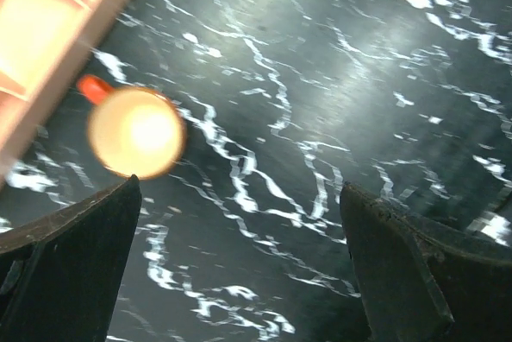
Input: What's the lateral misalignment of the orange-red cup relative to the jaws? Reply in plain English.
Output: 73 millimetres to the left, more or less.
Input: Tell me the sideways offset of the peach slotted organizer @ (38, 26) relative to the end effector. Reply in plain English.
Output: 149 millimetres to the left, roughly.
Input: What advance is still needed to bring the fingertips level with the peach slotted organizer? Reply in plain English.
Output: 142 millimetres from the fingertips.
Input: Is the orange-red cup beyond where the jaws end up after a 30 millimetres advance along their pointing direction?
Output: Yes
